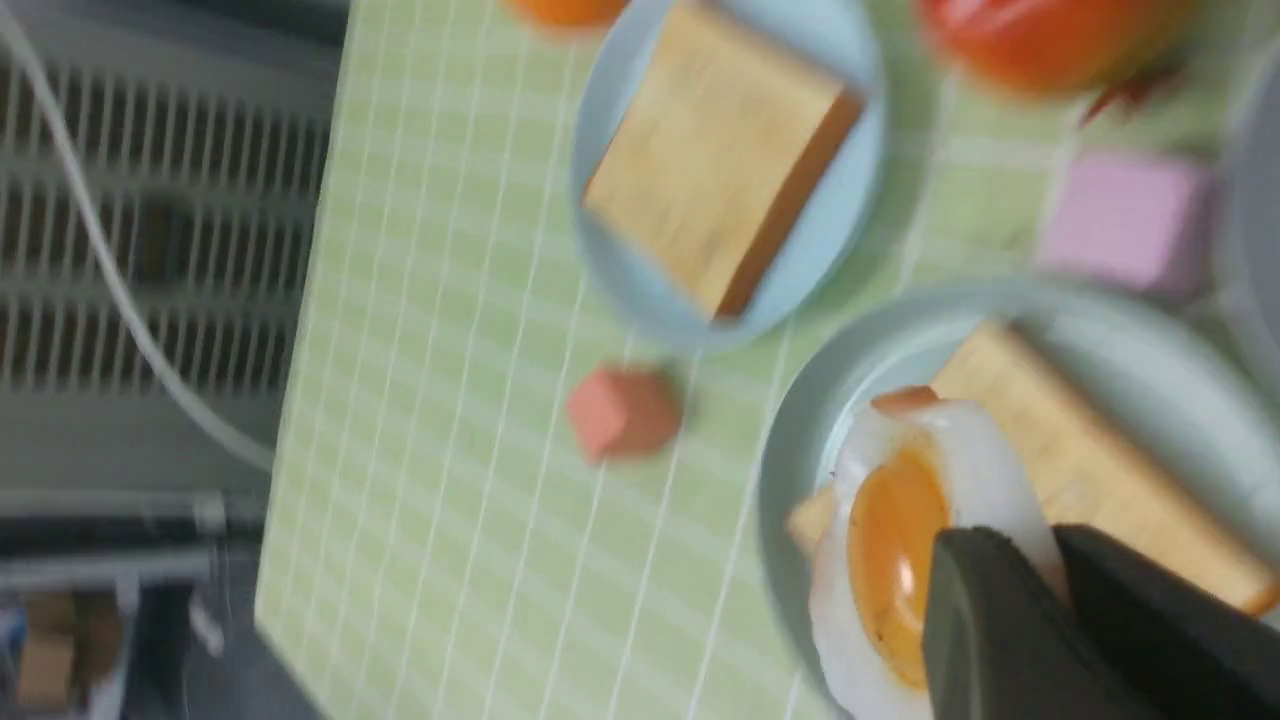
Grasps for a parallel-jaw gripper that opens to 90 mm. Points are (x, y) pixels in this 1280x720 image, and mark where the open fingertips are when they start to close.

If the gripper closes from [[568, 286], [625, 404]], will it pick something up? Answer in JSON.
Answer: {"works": false, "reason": "finger_hits_object"}

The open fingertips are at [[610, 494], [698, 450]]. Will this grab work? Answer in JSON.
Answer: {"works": false, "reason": "slips"}

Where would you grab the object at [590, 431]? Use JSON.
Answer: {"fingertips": [[602, 356], [668, 484]]}

